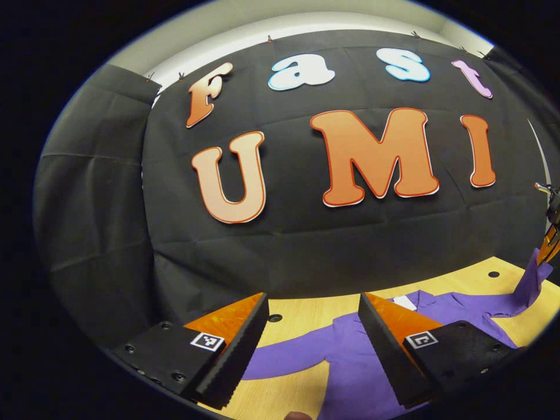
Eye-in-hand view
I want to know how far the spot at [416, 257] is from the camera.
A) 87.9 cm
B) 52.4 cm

B) 52.4 cm

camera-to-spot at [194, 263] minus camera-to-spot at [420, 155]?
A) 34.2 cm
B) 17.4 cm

A) 34.2 cm

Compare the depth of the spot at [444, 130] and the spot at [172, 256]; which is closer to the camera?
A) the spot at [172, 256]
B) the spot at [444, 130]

B) the spot at [444, 130]

